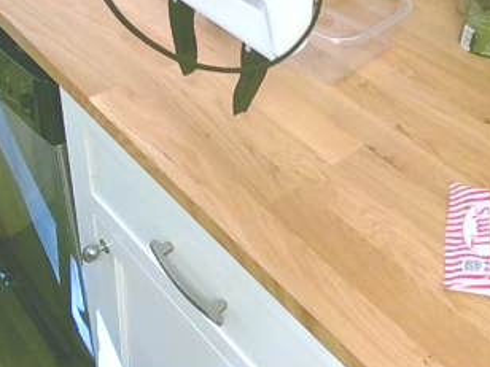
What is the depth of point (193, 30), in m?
0.64
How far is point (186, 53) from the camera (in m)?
0.66
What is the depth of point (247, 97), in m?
0.61
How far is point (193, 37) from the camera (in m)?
0.65
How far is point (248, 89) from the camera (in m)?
0.60
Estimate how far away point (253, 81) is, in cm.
59.9
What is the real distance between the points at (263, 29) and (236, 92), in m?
0.10
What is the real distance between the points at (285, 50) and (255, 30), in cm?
3.4
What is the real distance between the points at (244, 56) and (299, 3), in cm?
8.8
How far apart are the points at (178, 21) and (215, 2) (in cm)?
8.2
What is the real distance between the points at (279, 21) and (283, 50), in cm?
2.9
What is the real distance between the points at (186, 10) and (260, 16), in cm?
12.2
